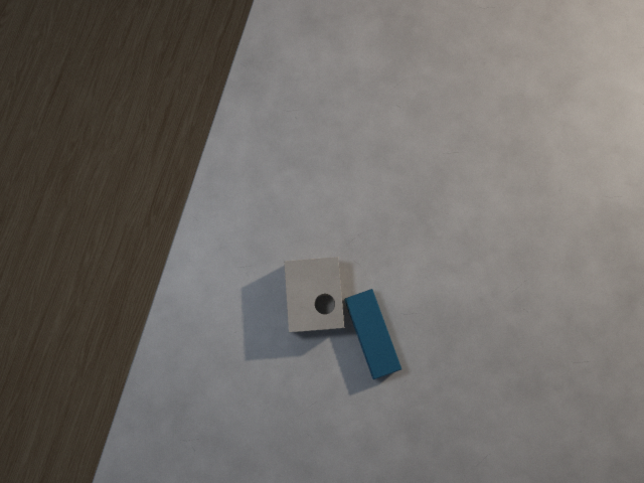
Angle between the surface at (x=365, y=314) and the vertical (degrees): 90
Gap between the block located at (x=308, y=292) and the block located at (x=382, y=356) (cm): 0.4
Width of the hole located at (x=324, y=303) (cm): 2.7
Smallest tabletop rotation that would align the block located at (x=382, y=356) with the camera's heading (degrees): 20
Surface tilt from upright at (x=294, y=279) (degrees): 90
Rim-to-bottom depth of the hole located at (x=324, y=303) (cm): 3.4
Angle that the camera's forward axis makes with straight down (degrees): 9
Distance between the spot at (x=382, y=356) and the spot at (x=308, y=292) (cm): 13.0
